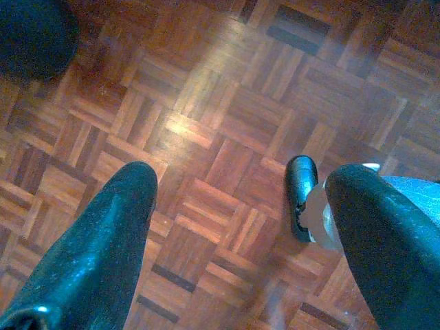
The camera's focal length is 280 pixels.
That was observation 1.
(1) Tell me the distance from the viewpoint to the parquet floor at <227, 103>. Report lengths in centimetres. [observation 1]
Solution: 63.9
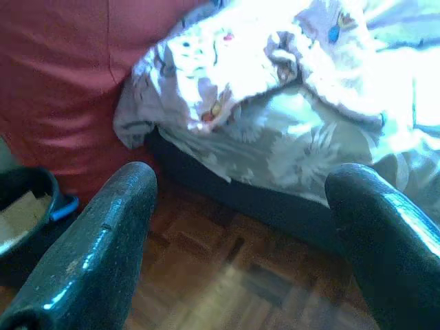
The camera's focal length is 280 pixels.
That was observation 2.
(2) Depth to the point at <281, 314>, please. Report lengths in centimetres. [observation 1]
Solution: 65.4
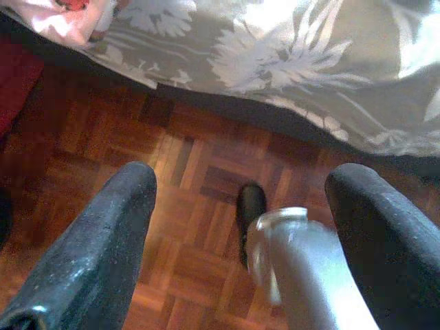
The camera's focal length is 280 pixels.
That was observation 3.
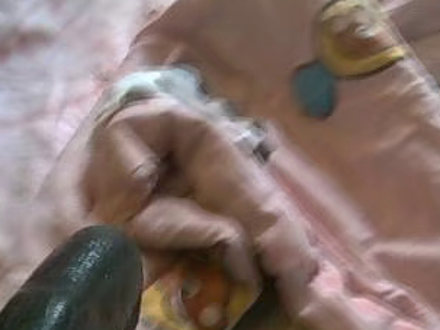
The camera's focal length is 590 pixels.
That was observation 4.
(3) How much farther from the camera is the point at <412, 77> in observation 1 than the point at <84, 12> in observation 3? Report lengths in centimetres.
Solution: 36.6
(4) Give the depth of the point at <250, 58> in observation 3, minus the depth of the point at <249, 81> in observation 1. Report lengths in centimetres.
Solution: -33.8
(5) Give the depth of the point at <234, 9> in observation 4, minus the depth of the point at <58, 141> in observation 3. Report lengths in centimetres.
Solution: -27.1
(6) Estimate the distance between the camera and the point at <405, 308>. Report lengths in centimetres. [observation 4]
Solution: 26.0
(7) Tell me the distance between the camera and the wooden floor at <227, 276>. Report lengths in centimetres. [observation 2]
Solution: 74.6
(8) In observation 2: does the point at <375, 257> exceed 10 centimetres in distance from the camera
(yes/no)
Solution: No.
